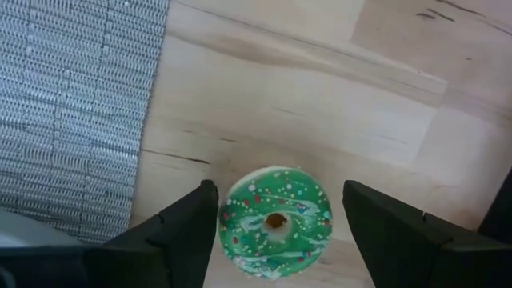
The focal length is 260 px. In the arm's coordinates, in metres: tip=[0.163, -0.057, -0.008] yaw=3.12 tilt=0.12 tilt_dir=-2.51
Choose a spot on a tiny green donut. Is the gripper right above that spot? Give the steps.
Tiny green donut: at (274, 211)
Going straight down, the gripper lands at: (281, 189)
Error right in the picture ~ -0.004 m
Error up in the picture ~ -0.004 m
Picture right, in the arm's axes = (cos(yaw), sin(yaw)) = (cos(3.12), sin(3.12)) = (-1.000, 0.022)
Picture up, in the arm's axes = (-sin(yaw), cos(yaw)) = (-0.022, -1.000)
Move = error right * picture right + error up * picture up = -0.004 * (-1.000, 0.022) + (-0.004) * (-0.022, -1.000) = (0.004, 0.004) m
Target = tip + move = (0.163, -0.057) + (0.004, 0.004) = (0.167, -0.053) m
Distance to move = sqrt(0.004**2 + 0.004**2) = 0.006 m
Lined up (within 0.02 m)? 0.006 < 0.02, so yes
